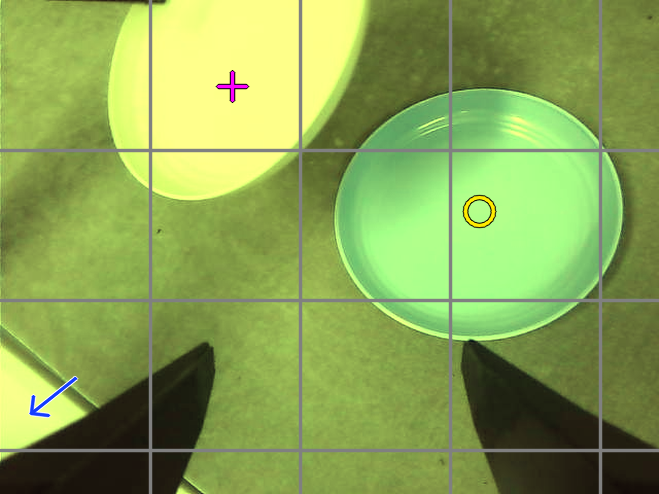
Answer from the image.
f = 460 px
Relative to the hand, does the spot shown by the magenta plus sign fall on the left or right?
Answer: Left.
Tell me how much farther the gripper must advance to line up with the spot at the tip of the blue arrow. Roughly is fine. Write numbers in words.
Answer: Nine inches.
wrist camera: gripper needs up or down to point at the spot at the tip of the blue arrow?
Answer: Down.
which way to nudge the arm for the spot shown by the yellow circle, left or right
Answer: Right.
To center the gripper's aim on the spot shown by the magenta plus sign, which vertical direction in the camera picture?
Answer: Up.
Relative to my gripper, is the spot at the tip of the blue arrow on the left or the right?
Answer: Left.
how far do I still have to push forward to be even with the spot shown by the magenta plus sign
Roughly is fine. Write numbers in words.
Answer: Nine inches.
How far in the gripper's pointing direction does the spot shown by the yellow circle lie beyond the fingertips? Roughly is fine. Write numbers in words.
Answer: Nine inches.
